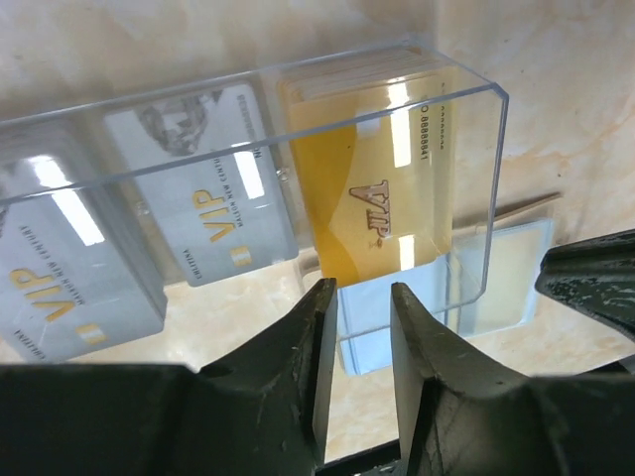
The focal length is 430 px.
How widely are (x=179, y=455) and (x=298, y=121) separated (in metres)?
0.119

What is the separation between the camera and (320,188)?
15.9cm

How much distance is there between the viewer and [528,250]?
0.259 meters

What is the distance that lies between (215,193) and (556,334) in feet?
0.969

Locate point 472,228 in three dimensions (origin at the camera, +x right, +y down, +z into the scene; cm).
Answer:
(8.9, -0.5, 23.8)

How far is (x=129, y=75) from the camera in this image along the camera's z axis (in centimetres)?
15.8

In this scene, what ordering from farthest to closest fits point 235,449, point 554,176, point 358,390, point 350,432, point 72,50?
point 350,432
point 358,390
point 554,176
point 72,50
point 235,449

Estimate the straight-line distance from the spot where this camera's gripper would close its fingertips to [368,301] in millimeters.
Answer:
97

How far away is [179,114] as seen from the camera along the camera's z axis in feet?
0.530

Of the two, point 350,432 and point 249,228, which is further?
point 350,432

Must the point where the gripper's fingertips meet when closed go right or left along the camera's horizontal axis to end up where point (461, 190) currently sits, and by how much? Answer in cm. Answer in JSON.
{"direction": "right", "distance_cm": 6.2}

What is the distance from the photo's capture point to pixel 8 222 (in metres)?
0.148

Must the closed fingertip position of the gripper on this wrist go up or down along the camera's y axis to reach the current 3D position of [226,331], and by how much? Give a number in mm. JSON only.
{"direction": "down", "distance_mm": 33}

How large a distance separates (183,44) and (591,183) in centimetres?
22.9

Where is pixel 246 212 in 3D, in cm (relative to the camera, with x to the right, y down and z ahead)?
(-3.1, -1.1, 19.2)

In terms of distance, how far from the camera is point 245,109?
0.541 feet

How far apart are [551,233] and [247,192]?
191 millimetres

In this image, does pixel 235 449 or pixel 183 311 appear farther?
pixel 183 311

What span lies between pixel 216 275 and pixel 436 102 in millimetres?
126

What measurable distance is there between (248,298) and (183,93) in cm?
11.2

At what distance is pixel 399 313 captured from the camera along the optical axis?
0.362ft

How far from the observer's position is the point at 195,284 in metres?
0.209

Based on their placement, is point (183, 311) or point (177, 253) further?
point (183, 311)

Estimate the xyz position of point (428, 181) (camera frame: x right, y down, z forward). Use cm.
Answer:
(4.4, -2.2, 16.7)

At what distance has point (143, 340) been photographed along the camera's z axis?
0.235 metres

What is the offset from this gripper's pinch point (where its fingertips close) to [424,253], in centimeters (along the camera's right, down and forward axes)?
(3.3, -1.2, 4.2)

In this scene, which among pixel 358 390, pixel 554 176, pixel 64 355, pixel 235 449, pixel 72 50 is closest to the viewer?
pixel 235 449
